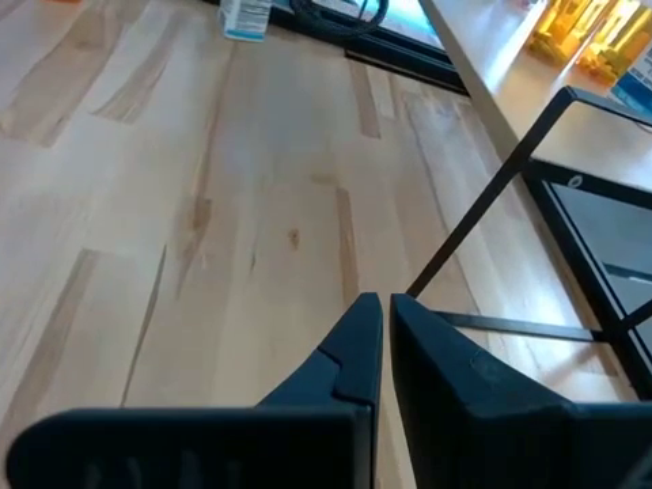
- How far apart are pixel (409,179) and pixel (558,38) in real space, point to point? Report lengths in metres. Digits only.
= 0.168
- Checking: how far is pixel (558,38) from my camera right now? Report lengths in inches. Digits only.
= 13.2
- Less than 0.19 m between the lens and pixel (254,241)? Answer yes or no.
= no
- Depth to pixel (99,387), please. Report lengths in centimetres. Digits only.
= 21.9
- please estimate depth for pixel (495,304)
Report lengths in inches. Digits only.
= 13.6
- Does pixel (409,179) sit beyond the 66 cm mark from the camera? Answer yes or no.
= no
